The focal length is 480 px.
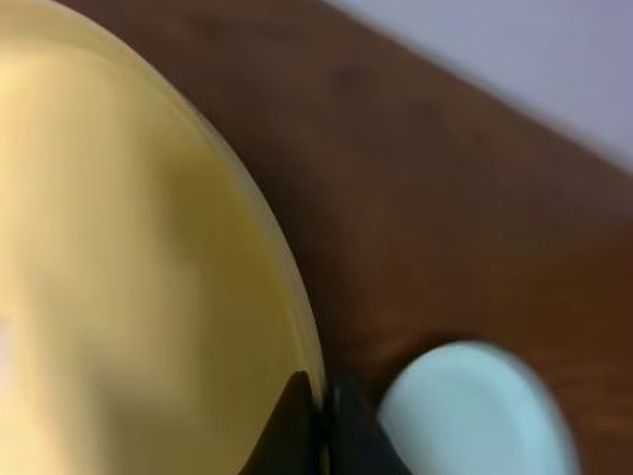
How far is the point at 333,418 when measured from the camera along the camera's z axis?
74 mm

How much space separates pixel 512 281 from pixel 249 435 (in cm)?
40.8

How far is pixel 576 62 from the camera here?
50.5 centimetres

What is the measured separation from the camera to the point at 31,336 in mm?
121

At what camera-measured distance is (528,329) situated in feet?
1.48

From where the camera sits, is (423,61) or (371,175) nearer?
(371,175)

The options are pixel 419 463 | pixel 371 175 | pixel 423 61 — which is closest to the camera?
pixel 419 463

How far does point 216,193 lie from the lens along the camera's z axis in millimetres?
104

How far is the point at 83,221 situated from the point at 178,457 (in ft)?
0.20

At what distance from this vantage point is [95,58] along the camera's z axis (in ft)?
0.35

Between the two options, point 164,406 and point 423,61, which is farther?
point 423,61

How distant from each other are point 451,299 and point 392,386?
0.10 metres

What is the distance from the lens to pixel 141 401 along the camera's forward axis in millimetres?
115

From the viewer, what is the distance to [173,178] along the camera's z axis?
0.11m

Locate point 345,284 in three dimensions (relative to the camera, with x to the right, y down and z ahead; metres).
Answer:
(0.022, 0.037, 0.375)

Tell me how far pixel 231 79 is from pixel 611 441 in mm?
475

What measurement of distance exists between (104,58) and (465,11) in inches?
17.71

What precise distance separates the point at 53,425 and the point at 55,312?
0.03 metres

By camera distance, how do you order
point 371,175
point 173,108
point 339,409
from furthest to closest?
point 371,175
point 173,108
point 339,409

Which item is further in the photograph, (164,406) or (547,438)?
(547,438)

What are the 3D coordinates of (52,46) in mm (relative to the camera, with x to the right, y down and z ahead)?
(-61, -44, 109)

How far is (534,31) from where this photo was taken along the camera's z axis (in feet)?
1.57

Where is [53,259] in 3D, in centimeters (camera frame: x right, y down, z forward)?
(-6.5, 0.5, 11.7)
